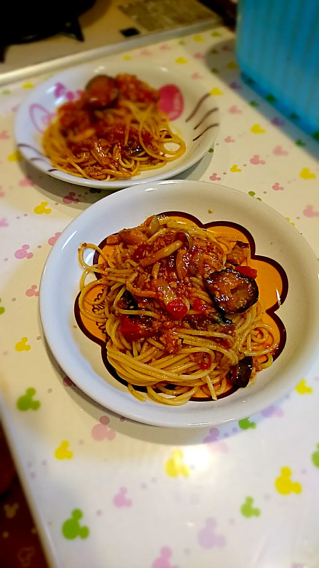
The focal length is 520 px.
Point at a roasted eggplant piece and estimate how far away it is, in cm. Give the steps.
Position in the image: (231, 290)
Endpoints: (205, 280), (256, 300)
Apparent size = sqrt((256 - 205)**2 + (300 - 280)**2) = 55 px
True size ~ 4.4 cm
Depth = focal length * true size / apparent size = 520 * 4.4 / 55 = 41.6 cm
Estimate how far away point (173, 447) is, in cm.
38.2
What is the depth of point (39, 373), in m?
0.415
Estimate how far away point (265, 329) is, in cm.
42.7
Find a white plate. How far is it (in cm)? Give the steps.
Position in the image: (171, 102)
Endpoints: (16, 117), (217, 116)
Apparent size = sqrt((217 - 16)**2 + (117 - 116)**2) = 201 px
True size ~ 23.1 cm
Depth = focal length * true size / apparent size = 520 * 23.1 / 201 = 59.8 cm
